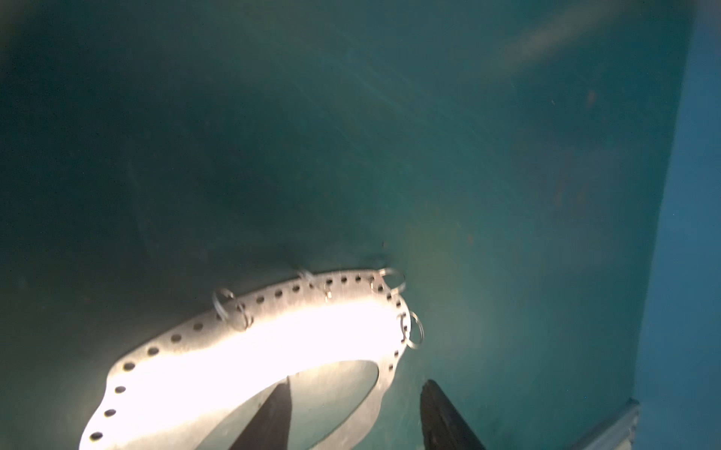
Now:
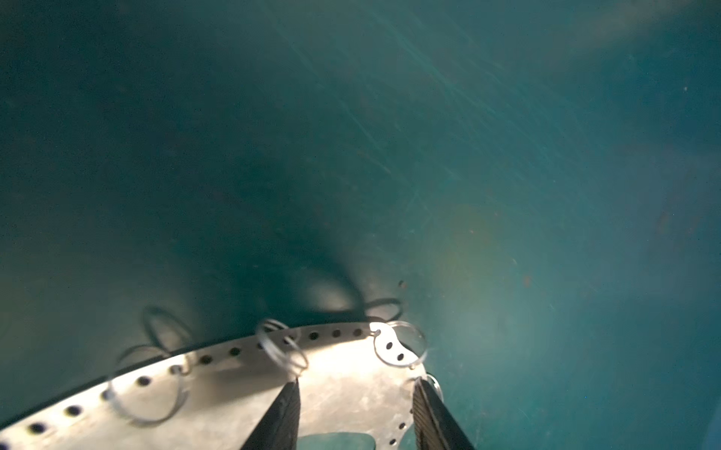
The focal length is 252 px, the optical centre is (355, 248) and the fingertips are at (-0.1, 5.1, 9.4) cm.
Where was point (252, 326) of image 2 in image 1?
[294, 273]
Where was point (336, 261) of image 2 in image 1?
[339, 228]
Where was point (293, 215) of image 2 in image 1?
[310, 197]
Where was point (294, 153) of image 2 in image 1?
[309, 157]
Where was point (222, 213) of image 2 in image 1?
[267, 197]
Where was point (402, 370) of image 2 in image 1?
[391, 305]
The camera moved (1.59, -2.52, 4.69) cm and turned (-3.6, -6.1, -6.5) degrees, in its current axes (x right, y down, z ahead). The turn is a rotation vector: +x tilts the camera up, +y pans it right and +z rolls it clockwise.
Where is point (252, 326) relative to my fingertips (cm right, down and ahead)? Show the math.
Same point in image 1: (294, 273)
Lens distortion: small
Corrected for the turn = (294, 273) rotated by (3.6, 6.1, 6.5) degrees = (320, 251)
Parallax in y = 251 - 326 = -75 px
Pixels from centre = 251 - 248 = 3 px
Depth = (focal length × move down - pixels from centre × move ahead) / parallax = (252 × (-2.52) - 3 × 4.69) / (-75) = (-635.04 - 14.07) / (-75) = -649.11 / (-75) = 8.7 cm
Right of the camera ≈ -3.5 cm
Down from the camera ≈ 2.5 cm
From the fingertips = (right, down, depth) - fingertips = (-3.5, 2.5, 8.7) - (-0.1, 5.1, 9.4) = (-3.4, -2.6, -0.7) cm
If I closed now, would that point be between the fingertips? no
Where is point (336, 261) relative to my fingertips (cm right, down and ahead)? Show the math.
Same point in image 1: (339, 228)
Lens distortion: small
Corrected for the turn = (339, 228) rotated by (3.6, 6.1, 6.5) degrees = (369, 212)
Parallax in y = 212 - 261 = -49 px
Pixels from centre = 212 - 248 = -36 px
Depth = (focal length × move down - pixels from centre × move ahead) / parallax = (252 × (-2.52) - (-36) × 4.69) / (-49) = (-635.04 - (-168.84)) / (-49) = -466.2 / (-49) = 9.5 cm
Right of the camera = (x - centre x) × depth / focal length = (336 - 355) × 9.5 / 252 = -0.7 cm
Down from the camera = (y - centre y) × depth / focal length = (261 - 248) × 9.5 / 252 = 0.5 cm
From the fingertips = (right, down, depth) - fingertips = (-0.7, 0.5, 9.5) - (-0.1, 5.1, 9.4) = (-0.6, -4.6, 0.1) cm
If I closed now, would that point be between the fingertips? no
